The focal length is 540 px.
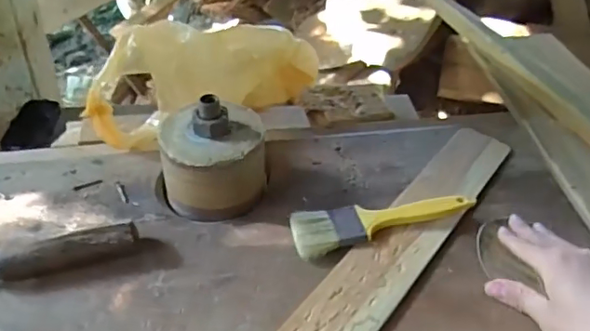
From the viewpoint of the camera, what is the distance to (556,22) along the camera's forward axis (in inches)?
91.26

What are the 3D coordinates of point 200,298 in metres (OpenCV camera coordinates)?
(-0.081, 0.114, 0.459)

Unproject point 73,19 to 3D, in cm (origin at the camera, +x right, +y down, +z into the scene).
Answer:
(-75.0, -49.5, 182.6)

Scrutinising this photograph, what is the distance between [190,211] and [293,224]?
107 mm

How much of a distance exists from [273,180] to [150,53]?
7.33 inches

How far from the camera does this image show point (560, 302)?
1.309 feet

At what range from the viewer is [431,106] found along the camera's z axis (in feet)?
6.783

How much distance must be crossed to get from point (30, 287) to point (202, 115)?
21.2cm

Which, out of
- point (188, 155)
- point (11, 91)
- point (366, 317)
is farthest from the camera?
point (11, 91)

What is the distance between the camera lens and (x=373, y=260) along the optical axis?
1.592 feet

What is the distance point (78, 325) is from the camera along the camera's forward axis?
1.427 feet

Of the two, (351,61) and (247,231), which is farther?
(351,61)

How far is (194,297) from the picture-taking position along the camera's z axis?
0.461m

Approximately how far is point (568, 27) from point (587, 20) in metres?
0.077

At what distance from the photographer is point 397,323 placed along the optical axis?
1.458 feet

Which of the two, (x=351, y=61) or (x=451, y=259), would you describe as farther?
(x=351, y=61)

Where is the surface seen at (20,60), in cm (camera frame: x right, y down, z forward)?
(-39.0, -14.8, 76.2)

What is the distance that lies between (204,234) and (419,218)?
8.12 inches

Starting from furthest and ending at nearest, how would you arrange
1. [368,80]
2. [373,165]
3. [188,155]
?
1. [368,80]
2. [373,165]
3. [188,155]

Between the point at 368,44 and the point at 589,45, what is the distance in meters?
1.188

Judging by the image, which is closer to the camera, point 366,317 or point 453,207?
point 366,317

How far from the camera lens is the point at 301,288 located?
18.24 inches

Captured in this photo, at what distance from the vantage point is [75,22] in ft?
6.044
